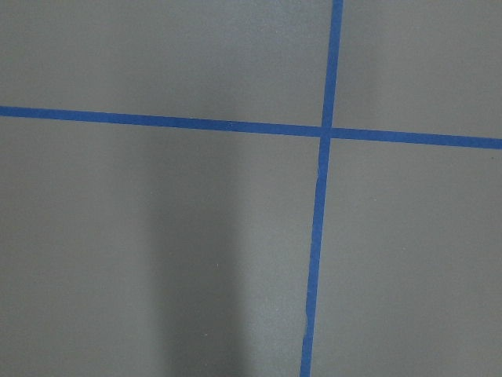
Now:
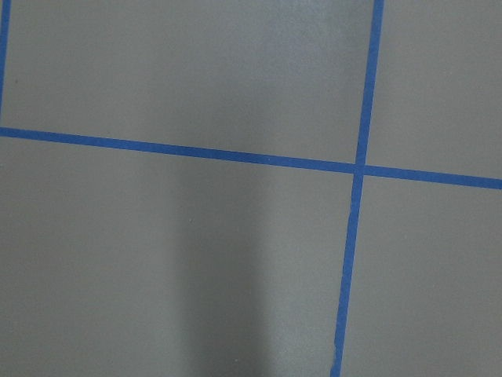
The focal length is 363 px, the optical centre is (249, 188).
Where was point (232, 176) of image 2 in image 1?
[197, 144]
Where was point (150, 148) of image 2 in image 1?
[113, 118]
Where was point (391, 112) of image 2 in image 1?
[356, 73]
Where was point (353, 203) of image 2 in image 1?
[320, 167]
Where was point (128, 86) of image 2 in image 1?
[88, 55]
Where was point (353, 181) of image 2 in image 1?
[320, 144]
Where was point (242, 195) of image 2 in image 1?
[208, 163]
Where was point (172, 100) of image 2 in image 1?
[134, 69]
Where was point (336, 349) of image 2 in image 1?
[307, 317]
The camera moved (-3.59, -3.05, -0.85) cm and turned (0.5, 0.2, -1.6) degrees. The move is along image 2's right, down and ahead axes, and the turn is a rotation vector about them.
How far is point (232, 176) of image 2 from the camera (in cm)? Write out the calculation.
Match in image 1: (197, 144)
Lens distortion: small
With the camera's turn undone = (197, 144) rotated by (-0.5, -0.2, 1.6) degrees = (197, 146)
Parallax in x = 197 - 232 = -35 px
Pixels from centre = 197 - 249 = -52 px
Depth = (focal length × move right - pixels from centre × move ahead) / parallax = (363 × (-3.59) - (-52) × (-0.85)) / (-35) = (-1303.17 - 44.2) / (-35) = -1347.37 / (-35) = 38.5 cm
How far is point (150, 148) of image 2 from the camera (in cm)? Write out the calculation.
Match in image 1: (113, 118)
Lens distortion: small
With the camera's turn undone = (113, 118) rotated by (-0.5, -0.2, 1.6) degrees = (114, 117)
Parallax in x = 114 - 150 = -36 px
Pixels from centre = 114 - 249 = -135 px
Depth = (focal length × move right - pixels from centre × move ahead) / parallax = (363 × (-3.59) - (-135) × (-0.85)) / (-36) = (-1303.17 - 114.75) / (-36) = -1417.92 / (-36) = 39.4 cm
